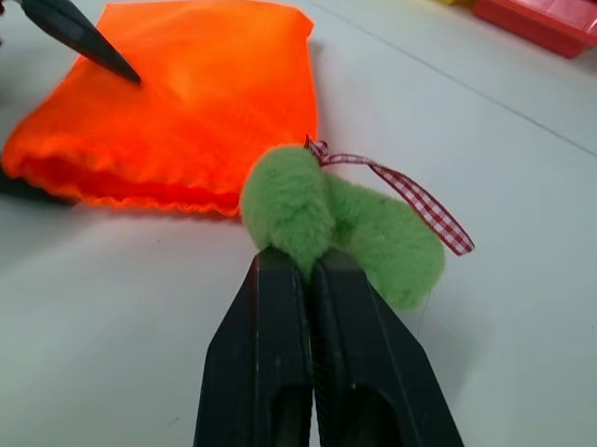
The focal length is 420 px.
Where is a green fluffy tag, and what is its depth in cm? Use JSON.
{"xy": [301, 211], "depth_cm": 9.2}
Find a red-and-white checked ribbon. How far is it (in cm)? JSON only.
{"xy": [411, 195], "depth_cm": 11.9}
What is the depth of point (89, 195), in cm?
18.8
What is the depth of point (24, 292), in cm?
16.7
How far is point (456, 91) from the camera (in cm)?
29.5
